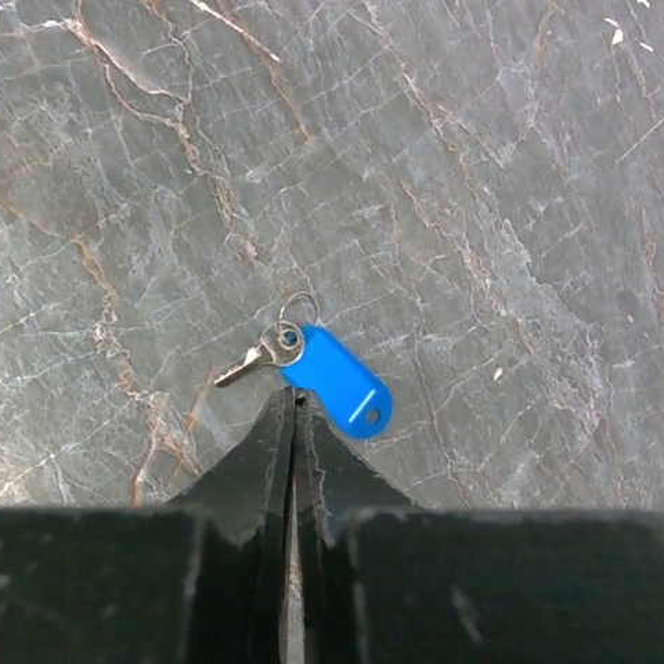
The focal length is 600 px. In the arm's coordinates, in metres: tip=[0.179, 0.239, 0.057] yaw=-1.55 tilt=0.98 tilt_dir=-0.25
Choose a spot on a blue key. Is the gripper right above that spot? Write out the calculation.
Blue key: pixel (329, 372)
Where the gripper would land: (239, 390)
Offset right in the image ≈ 0.031 m
Offset up in the image ≈ 0.006 m
Image right, in the arm's axes = (cos(yaw), sin(yaw)) = (cos(-1.55), sin(-1.55)) = (0.021, -1.000)
Image up, in the arm's axes = (-sin(yaw), cos(yaw)) = (1.000, 0.021)
Move = offset right · image right + offset up · image up = 0.031 · (0.021, -1.000) + 0.006 · (1.000, 0.021) = (0.007, -0.031) m
Target = tip + move = (0.179, 0.239) + (0.007, -0.031) = (0.186, 0.208) m
Length of the move = √(0.007² + (-0.031)²) = 0.032 m
Lined up (within 0.02 m)? 0.032 ≥ 0.02, so no
